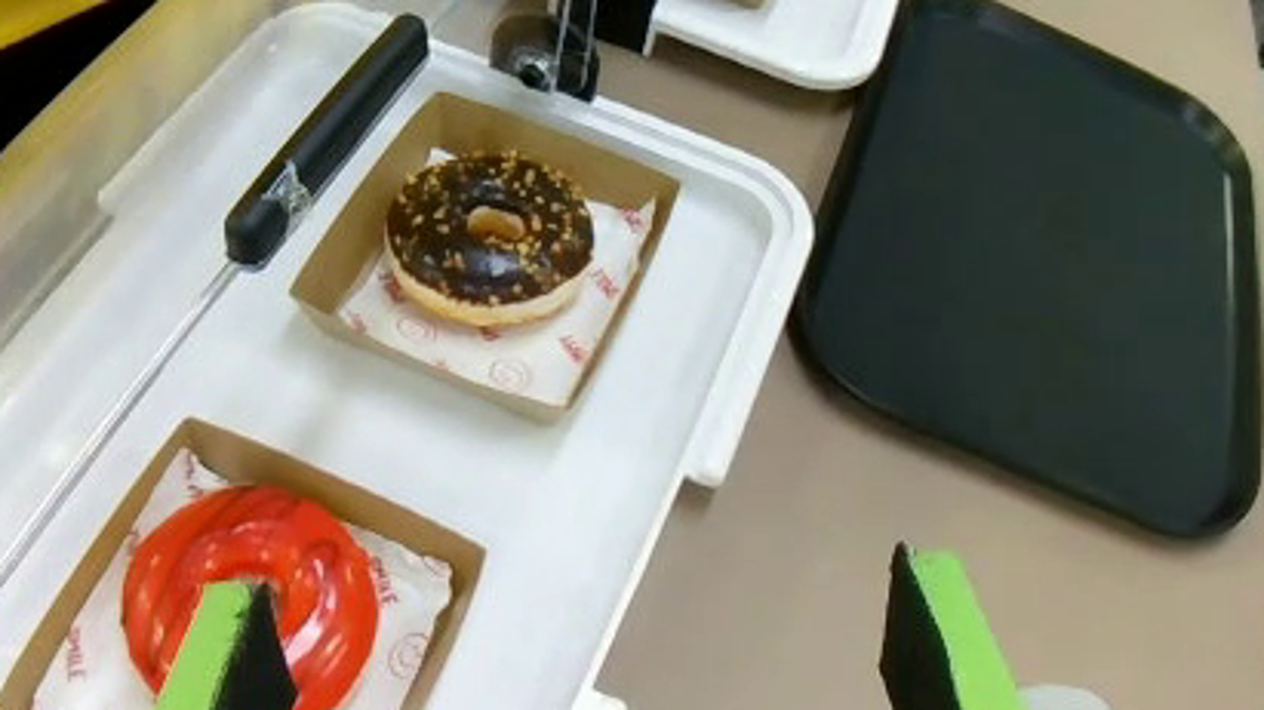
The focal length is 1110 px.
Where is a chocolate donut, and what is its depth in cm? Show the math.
Pixel: (487, 225)
Opposite edges: (389, 238), (592, 238)
Size in pixels = 592 - 389 = 203 px
True size: about 9.0 cm
Depth = focal length * true size / size in pixels = 1110 * 9.0 / 203 = 49.2 cm
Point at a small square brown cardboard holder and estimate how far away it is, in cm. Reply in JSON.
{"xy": [235, 456], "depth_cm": 41.6}
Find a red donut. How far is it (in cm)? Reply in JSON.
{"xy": [262, 533], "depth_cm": 38.6}
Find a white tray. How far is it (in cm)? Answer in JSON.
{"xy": [564, 502], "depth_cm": 44.6}
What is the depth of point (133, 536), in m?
0.398
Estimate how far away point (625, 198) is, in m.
0.536
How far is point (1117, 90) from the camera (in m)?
0.650
